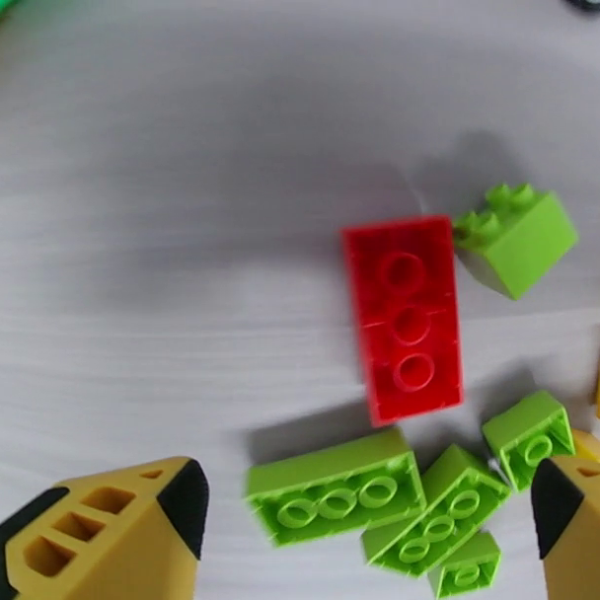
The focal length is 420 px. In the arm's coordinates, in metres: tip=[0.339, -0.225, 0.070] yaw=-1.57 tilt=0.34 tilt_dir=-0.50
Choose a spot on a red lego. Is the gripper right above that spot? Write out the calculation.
Red lego: at (402, 319)
Going straight down, the gripper lands at: (329, 396)
Error right in the image ≈ 0.019 m
Error up in the image ≈ 0.035 m
Image right, in the arm's axes = (cos(yaw), sin(yaw)) = (cos(-1.57), sin(-1.57)) = (0.001, -1.000)
Image up, in the arm's axes = (-sin(yaw), cos(yaw)) = (1.000, 0.001)
Move = error right · image right + error up · image up = 0.019 · (0.001, -1.000) + 0.035 · (1.000, 0.001) = (0.035, -0.019) m
New position = tip + move = (0.339, -0.225) + (0.035, -0.019) = (0.374, -0.244) m
Distance to move = √(0.035² + (-0.019)²) = 0.040 m
Lined up (within 0.02 m)? 0.040 ≥ 0.02, so no
